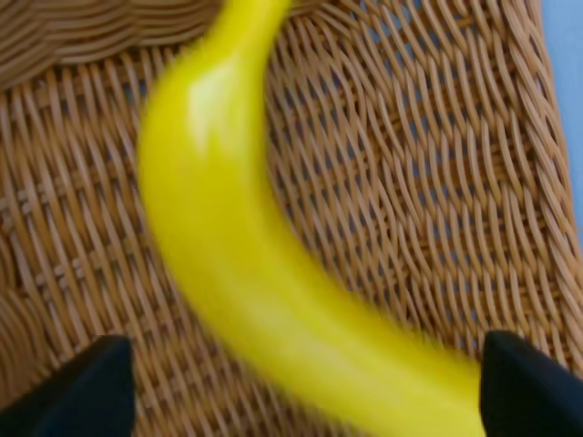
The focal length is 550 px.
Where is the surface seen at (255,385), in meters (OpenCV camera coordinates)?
(-0.013, 0.061, 0.207)

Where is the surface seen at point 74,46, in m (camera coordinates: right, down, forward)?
(-0.064, -0.052, 0.163)

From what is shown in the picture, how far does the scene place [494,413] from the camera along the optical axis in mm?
112

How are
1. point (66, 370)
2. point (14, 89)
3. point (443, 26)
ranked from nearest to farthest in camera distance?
point (66, 370) < point (14, 89) < point (443, 26)

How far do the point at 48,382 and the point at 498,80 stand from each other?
167 millimetres

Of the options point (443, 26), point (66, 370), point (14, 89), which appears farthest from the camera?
point (443, 26)

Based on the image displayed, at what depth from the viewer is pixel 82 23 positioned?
156 millimetres

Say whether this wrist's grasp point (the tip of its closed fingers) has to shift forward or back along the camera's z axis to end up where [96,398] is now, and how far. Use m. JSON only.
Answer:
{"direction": "back", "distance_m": 0.020}

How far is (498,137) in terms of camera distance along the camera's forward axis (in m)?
0.193

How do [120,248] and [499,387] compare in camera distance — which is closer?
[499,387]

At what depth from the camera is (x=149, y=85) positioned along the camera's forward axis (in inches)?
7.20

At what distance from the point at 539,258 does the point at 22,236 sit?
17.5 cm

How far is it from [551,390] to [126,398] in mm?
81

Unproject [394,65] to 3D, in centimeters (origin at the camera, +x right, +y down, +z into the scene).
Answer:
(3.9, -5.9, 20.8)

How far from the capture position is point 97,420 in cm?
10.1

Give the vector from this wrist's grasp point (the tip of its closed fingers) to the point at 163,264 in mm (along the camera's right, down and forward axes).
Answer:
(-48, -16, 68)

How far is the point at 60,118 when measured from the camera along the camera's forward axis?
172 mm

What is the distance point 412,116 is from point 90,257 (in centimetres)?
12.7

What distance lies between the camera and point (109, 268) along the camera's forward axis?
0.182 metres

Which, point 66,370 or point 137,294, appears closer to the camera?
point 66,370

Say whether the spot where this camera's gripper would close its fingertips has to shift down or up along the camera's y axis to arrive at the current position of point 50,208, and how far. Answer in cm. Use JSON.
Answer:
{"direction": "up", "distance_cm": 3.5}

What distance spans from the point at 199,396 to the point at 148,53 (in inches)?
4.75

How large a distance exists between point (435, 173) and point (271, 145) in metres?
0.064

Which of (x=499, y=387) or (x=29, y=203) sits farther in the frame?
(x=29, y=203)

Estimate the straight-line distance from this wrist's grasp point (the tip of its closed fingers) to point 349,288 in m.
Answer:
0.106

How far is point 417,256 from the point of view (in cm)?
22.5

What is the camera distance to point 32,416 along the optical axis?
8.5 cm
